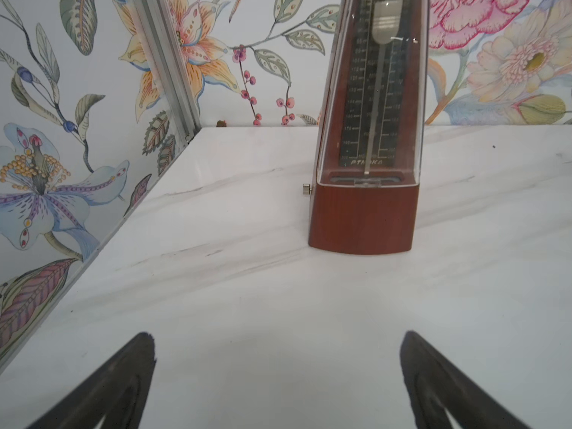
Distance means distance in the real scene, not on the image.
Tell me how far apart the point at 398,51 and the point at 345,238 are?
13.4cm

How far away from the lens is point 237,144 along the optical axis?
0.40m

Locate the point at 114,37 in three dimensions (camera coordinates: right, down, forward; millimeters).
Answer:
(-236, -227, 330)

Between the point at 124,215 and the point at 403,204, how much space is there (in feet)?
1.24

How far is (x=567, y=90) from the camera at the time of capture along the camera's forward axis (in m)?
0.37

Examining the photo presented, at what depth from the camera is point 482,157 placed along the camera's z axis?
0.33 m

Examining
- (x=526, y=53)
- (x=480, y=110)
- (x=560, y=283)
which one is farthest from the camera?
(x=480, y=110)

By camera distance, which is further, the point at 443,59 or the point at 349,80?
the point at 443,59

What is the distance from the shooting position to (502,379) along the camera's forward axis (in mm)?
164

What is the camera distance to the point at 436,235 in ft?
0.81

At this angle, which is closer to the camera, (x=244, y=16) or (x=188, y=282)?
(x=188, y=282)

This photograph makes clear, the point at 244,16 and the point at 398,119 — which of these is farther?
the point at 244,16

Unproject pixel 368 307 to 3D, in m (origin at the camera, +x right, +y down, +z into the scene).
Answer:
(0.063, 0.067, 0.201)

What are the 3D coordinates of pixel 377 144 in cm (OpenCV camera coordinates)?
(6.7, -4.8, 18.7)

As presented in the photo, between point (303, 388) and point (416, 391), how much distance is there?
97mm

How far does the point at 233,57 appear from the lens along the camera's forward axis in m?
0.41

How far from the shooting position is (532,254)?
0.22 metres

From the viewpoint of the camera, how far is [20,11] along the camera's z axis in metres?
0.23

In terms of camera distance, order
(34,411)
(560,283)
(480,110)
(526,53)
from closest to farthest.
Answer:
(34,411)
(560,283)
(526,53)
(480,110)

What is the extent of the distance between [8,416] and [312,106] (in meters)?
0.47

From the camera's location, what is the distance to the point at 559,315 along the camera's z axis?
0.19 metres

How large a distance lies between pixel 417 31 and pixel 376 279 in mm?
170

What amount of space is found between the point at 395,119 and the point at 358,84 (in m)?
0.04
